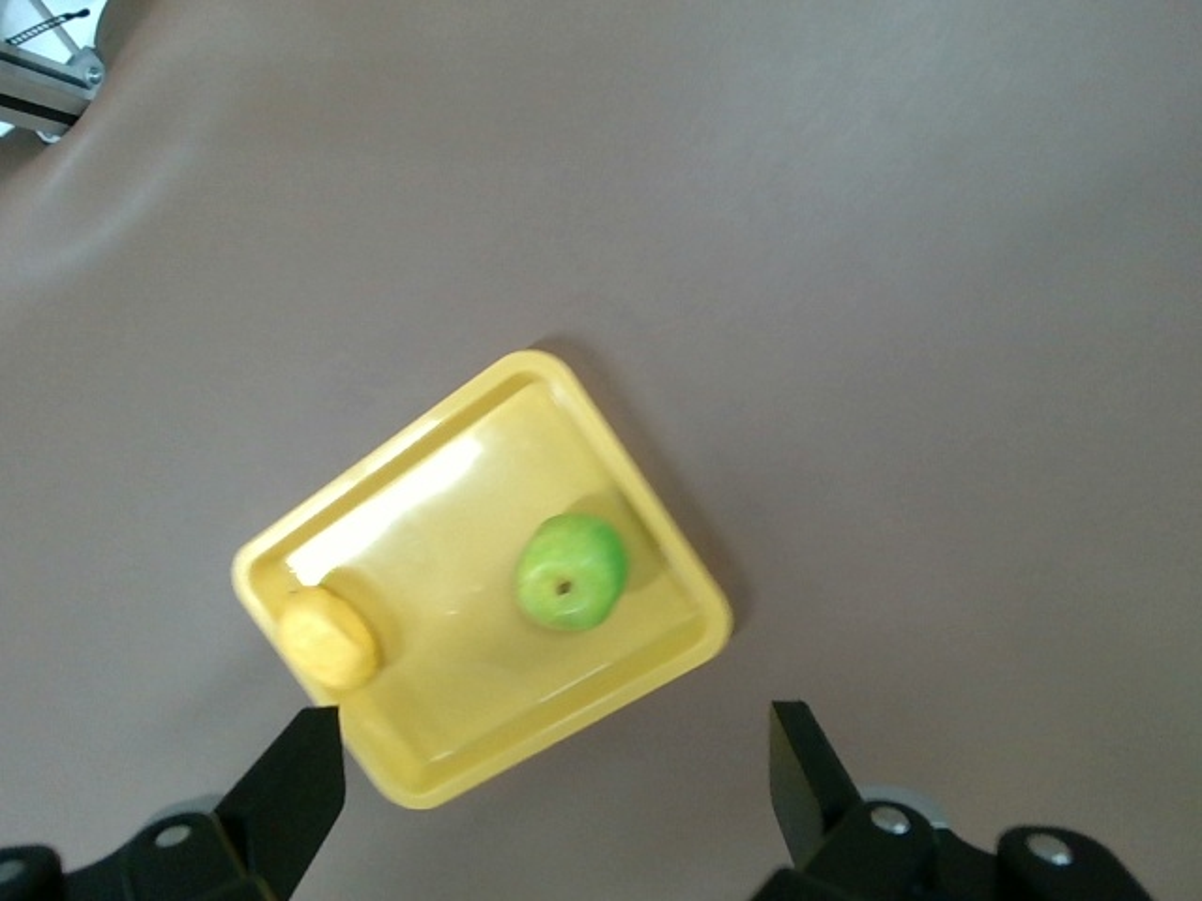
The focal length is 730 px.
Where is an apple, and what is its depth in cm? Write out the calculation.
Pixel: (570, 577)
Opposite edges: (558, 627), (585, 516)
Apparent size = sqrt((585 - 558)**2 + (627 - 516)**2) = 114 px
True size ~ 7.8 cm
Distance from the camera = focal length * true size / apparent size = 730 * 7.8 / 114 = 49.9 cm
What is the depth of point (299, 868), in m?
0.126
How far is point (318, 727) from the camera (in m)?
0.138
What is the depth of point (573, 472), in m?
0.544
